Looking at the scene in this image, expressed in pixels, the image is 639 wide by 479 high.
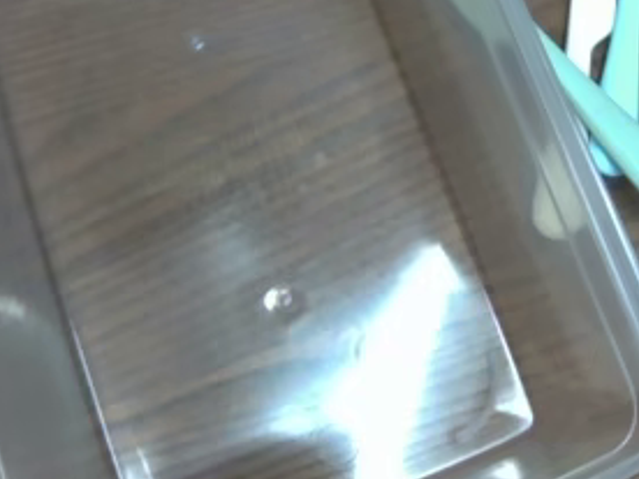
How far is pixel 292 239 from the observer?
1.040ft

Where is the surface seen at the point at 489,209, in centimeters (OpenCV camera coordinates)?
(7.0, -1.2, 30.4)

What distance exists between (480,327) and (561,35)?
144 mm

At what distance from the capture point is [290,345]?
0.31 metres

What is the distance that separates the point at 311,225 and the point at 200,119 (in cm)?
6.5

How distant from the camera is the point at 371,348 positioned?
30.5cm

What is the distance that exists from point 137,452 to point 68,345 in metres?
0.05

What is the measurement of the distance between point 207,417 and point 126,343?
4.3 cm

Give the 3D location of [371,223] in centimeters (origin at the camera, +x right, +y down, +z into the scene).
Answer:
(2.3, -0.7, 31.8)

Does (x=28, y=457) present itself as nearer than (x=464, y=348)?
Yes

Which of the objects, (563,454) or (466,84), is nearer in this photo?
(563,454)

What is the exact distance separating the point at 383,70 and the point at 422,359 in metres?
0.13

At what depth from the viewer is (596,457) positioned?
0.666ft

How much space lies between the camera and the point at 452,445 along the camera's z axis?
294 millimetres

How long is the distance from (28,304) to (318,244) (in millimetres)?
108

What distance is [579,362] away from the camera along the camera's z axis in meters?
0.25

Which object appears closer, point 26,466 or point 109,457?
point 26,466

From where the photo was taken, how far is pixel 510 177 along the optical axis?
0.26 metres

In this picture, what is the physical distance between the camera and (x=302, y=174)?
0.32 metres

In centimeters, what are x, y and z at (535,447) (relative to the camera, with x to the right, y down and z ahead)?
(8.6, 8.3, 28.8)

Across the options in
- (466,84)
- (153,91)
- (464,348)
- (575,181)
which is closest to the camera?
(575,181)

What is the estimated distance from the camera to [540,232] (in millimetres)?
248

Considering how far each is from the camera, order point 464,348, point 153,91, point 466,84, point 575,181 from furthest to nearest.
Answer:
1. point 153,91
2. point 464,348
3. point 466,84
4. point 575,181
